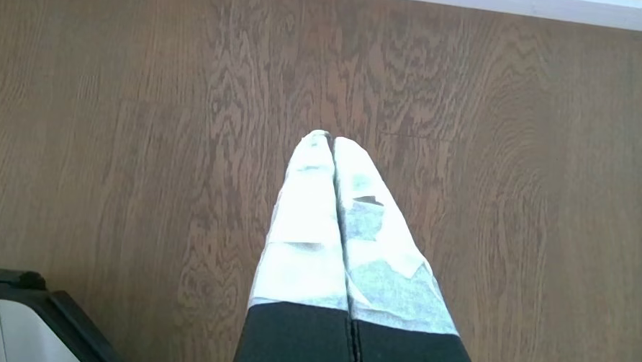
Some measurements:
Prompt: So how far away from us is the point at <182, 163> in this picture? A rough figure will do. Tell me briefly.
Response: About 67 centimetres from the camera.

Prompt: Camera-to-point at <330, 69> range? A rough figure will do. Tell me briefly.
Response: 72 centimetres, roughly.

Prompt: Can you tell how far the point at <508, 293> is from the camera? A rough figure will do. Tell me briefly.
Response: 71 centimetres or so.

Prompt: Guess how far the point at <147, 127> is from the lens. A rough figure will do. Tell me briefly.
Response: The depth is 67 centimetres.

